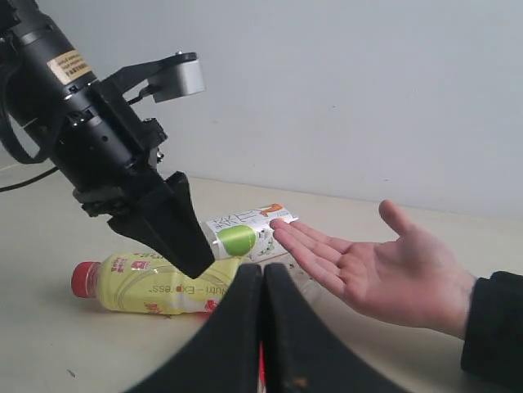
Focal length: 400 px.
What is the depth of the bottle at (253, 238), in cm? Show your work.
Physical size: about 6.8 cm
Edge pixels: (246, 211), (259, 261)
Apparent size = sqrt((259 - 246)^2 + (261 - 211)^2) = 52 px
Distance = focal length * physical size / apparent size = 400 * 6.8 / 52 = 52.3 cm
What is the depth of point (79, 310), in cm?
47.4
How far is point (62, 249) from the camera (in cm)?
60.5
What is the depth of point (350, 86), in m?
0.655
